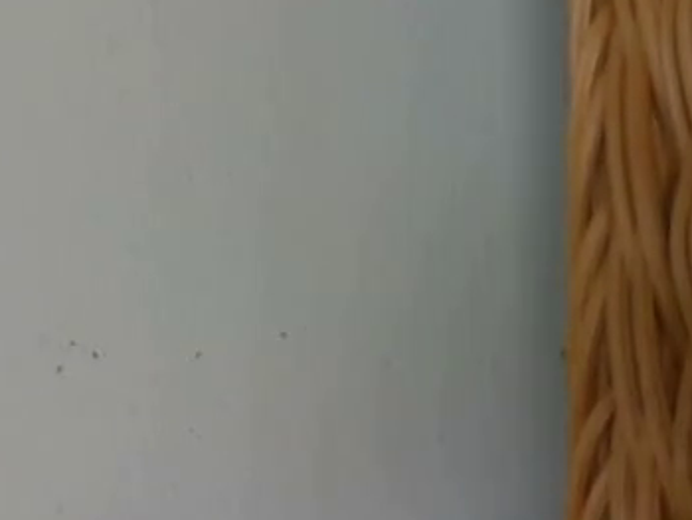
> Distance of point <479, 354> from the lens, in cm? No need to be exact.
24cm
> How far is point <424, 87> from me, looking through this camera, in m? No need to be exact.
0.23m
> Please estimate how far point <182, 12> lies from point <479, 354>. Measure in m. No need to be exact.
0.09m
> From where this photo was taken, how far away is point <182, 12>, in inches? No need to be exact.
8in
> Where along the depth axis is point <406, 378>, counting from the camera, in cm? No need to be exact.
22cm
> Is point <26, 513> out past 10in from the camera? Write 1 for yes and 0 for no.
0
